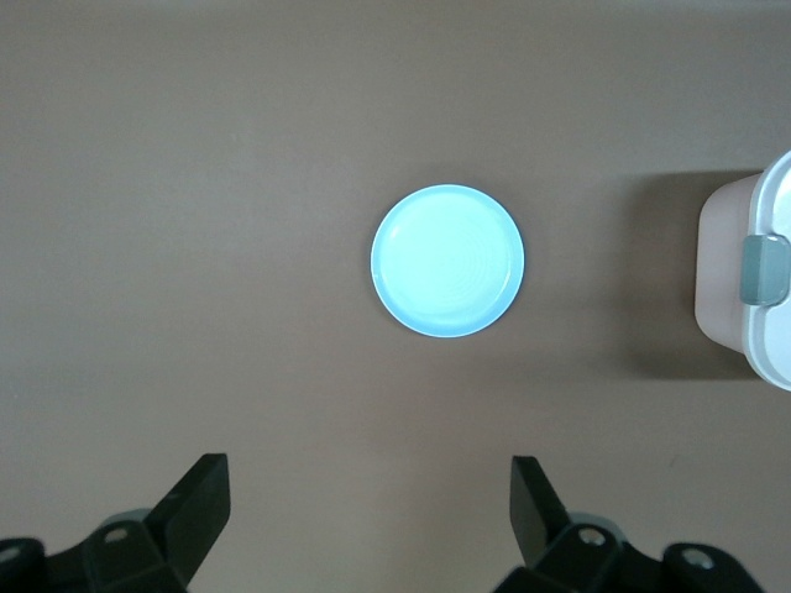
| the blue plate at (449, 252) span across | 186 mm. |
| the blue plate at (449, 252) distance from viewpoint | 592 mm. |
